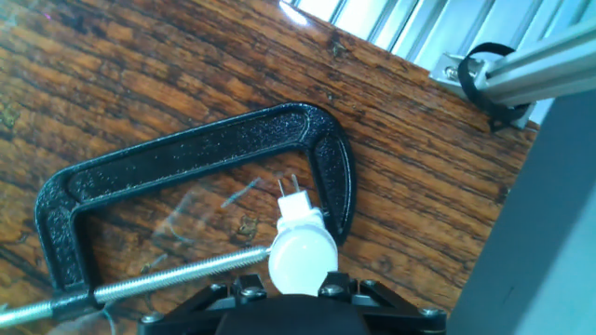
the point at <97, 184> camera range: 38.5 cm
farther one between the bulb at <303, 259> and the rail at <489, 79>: the rail
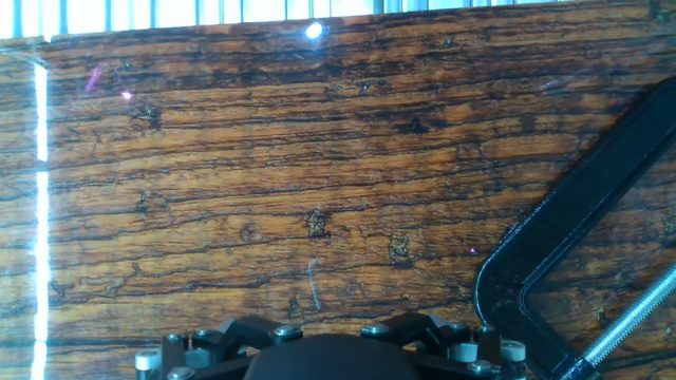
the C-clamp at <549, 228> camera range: 41.5 cm
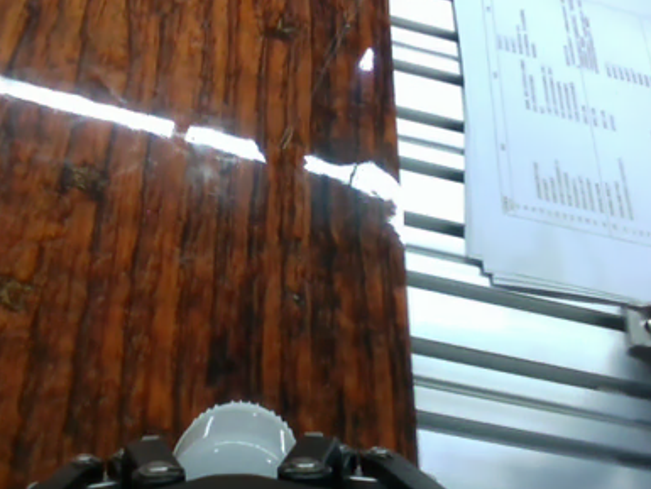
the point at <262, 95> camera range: 46.0 cm
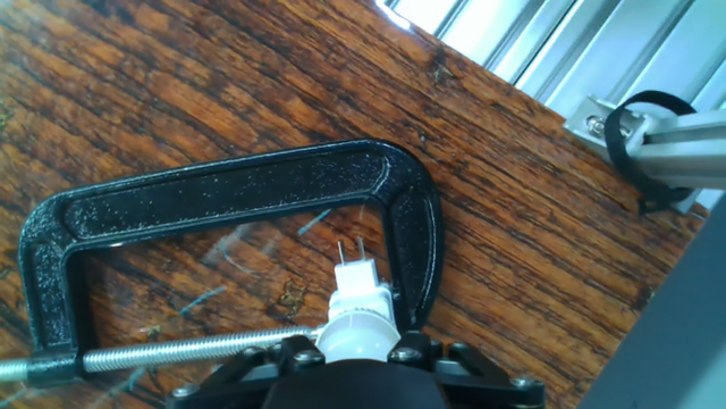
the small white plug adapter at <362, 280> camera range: 34.6 cm
